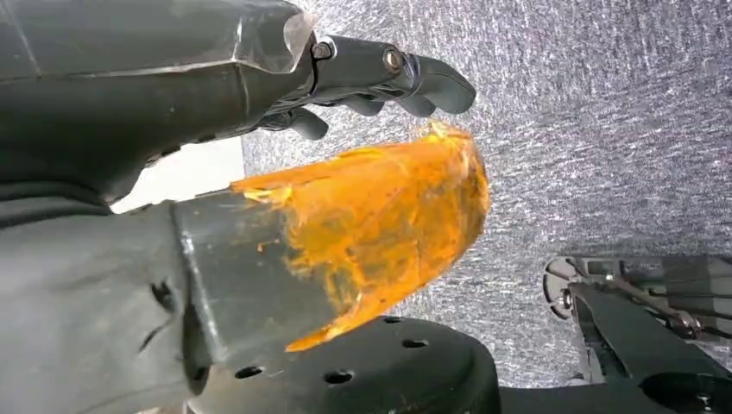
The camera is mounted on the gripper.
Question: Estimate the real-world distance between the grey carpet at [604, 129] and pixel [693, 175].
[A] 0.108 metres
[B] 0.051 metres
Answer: [A]

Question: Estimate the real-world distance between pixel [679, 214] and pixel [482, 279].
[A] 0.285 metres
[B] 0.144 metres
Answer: [A]

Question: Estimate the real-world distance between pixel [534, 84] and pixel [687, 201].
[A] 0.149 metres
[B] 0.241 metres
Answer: [B]

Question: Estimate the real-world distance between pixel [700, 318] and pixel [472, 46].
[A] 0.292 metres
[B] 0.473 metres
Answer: [B]

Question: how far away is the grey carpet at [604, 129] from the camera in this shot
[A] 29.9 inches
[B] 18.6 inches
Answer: [B]

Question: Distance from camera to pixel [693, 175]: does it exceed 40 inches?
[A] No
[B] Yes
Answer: [A]

